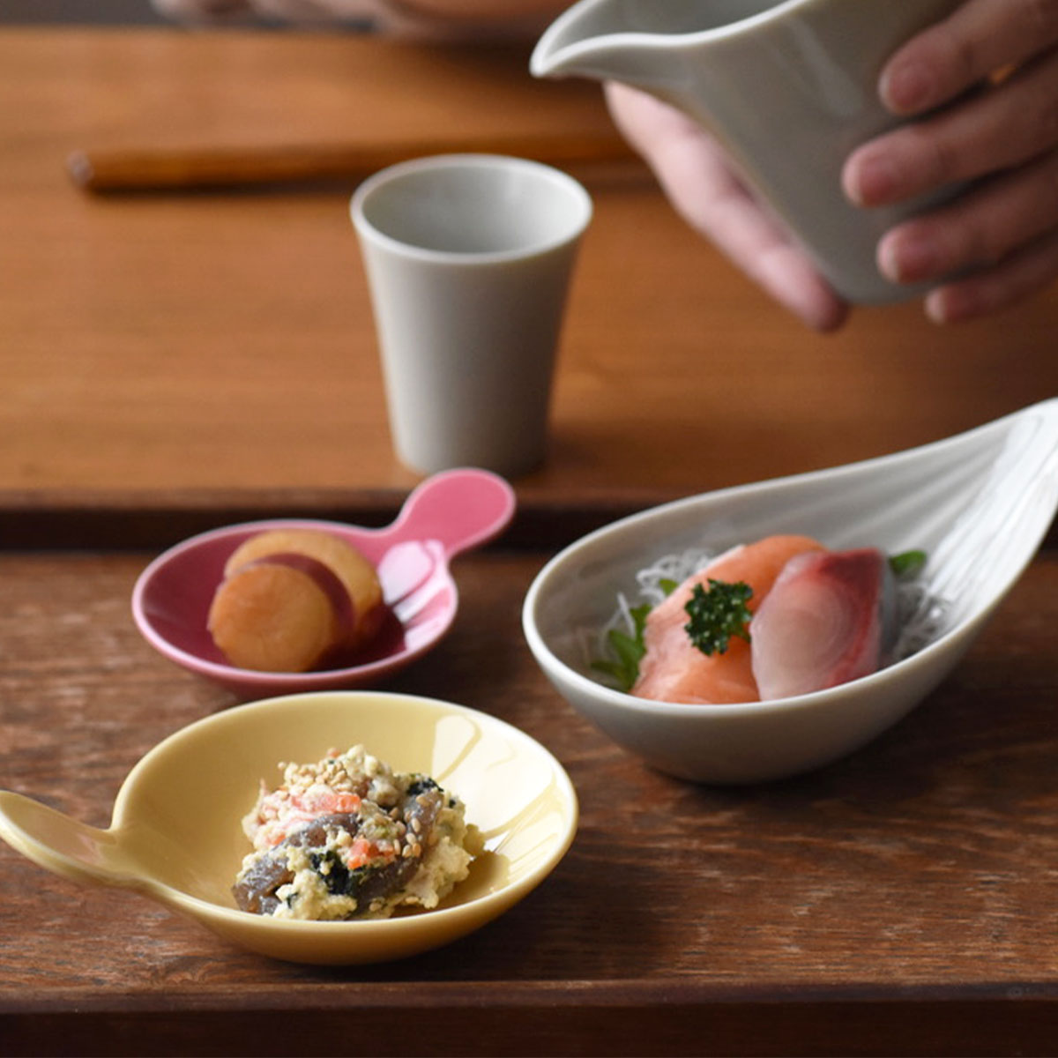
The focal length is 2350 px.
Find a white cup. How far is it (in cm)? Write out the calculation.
Pixel: (467, 303)
Edge pixels: (467, 465), (471, 154)
Span in the image = sqrt((471 - 467)**2 + (465 - 154)**2) = 311 px
Physical span ~ 7.8 cm
Depth = focal length * physical span / span in the image = 2350 * 7.8 / 311 = 58.9 cm
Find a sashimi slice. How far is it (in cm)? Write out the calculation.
Pixel: (684, 658)
Edge pixels: (659, 700), (782, 535)
Span in the image = sqrt((782 - 659)**2 + (700 - 535)**2) = 206 px
Physical span ~ 4.3 cm
Depth = focal length * physical span / span in the image = 2350 * 4.3 / 206 = 49.1 cm
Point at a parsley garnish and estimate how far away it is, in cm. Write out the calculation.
Pixel: (718, 614)
Edge pixels: (698, 649), (737, 581)
Span in the image = sqrt((737 - 698)**2 + (649 - 581)**2) = 78 px
Physical span ~ 1.6 cm
Depth = focal length * physical span / span in the image = 2350 * 1.6 / 78 = 48.2 cm
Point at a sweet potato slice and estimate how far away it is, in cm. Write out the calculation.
Pixel: (273, 619)
Edge pixels: (211, 605), (339, 633)
Span in the image = sqrt((339 - 211)**2 + (633 - 605)**2) = 131 px
Physical span ~ 2.8 cm
Depth = focal length * physical span / span in the image = 2350 * 2.8 / 131 = 50.2 cm
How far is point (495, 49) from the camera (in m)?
0.832
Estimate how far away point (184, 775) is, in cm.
47.0
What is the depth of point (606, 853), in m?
0.470
